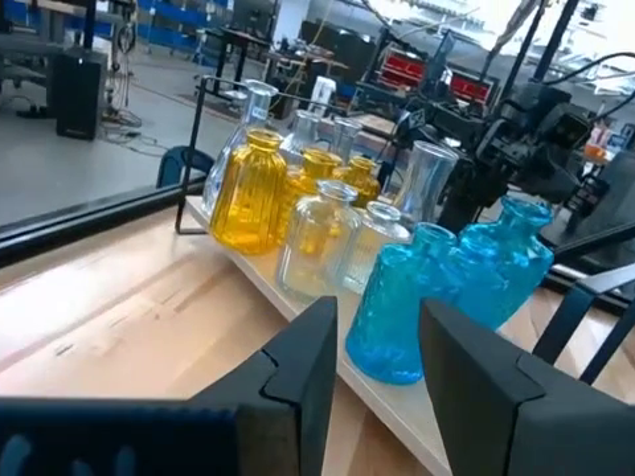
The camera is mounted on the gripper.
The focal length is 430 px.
Query: Could you estimate how far pixel 41,78 is from the camera (centimeters)? No need to be exact.
Result: 364 cm
Query: the camera and pixel 144,24 less than 300 cm apart? Reply YES or NO.
Result: NO
Query: Okay, how far behind pixel 483,417 does pixel 23,130 sit (centimeters)? No need to be exact.
Result: 304 cm
Query: Check whether the distance from the camera to pixel 97,362 is below 60 cm. Reply YES or NO.
Result: YES
Query: Please compute the straight-line distance between pixel 76,196 and pixel 29,291. Answer in centimeters. No need to be exact.
Result: 238 cm
